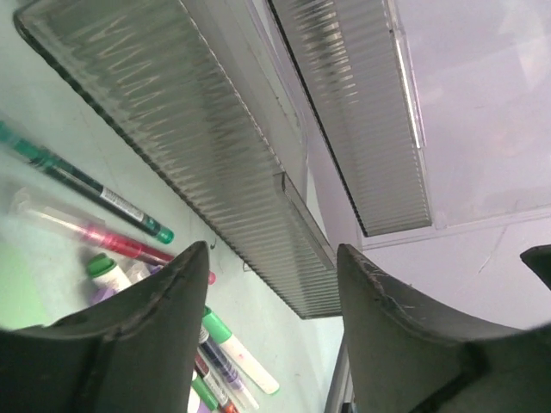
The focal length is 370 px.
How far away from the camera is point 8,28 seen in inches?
6.45

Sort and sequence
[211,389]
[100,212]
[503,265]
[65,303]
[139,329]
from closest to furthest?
[139,329] → [65,303] → [100,212] → [211,389] → [503,265]

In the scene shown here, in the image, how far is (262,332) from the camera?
33.1 centimetres

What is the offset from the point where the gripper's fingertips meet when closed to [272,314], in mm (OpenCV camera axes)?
(-3, 86, 209)

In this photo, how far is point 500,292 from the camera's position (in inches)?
24.42

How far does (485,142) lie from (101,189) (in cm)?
58.3

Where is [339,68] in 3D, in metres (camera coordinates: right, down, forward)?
(0.032, -0.068, 0.183)

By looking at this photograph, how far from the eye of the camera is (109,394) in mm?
62

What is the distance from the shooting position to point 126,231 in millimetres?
204

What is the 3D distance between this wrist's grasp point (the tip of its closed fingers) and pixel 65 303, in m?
0.095

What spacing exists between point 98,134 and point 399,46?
0.160 meters

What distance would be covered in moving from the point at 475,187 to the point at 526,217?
91 millimetres

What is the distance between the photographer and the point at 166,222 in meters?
0.238

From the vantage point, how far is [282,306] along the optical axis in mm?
386

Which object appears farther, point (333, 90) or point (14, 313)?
point (333, 90)

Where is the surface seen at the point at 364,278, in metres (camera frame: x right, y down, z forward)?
(0.025, 0.020, 0.105)

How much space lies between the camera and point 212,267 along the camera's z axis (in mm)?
280

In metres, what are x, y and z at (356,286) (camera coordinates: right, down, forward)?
(0.025, 0.025, 0.115)

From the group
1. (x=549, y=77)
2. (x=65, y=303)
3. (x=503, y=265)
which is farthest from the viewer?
(x=503, y=265)

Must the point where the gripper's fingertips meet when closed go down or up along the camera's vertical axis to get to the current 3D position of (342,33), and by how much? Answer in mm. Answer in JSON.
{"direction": "up", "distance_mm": 99}

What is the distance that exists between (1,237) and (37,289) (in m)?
0.025

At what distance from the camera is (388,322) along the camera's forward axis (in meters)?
0.081

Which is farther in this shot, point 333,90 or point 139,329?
point 333,90

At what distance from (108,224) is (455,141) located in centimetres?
56.1

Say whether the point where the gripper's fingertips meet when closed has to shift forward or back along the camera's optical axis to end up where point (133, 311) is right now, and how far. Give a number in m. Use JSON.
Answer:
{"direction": "back", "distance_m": 0.069}

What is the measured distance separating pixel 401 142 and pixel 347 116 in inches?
1.46
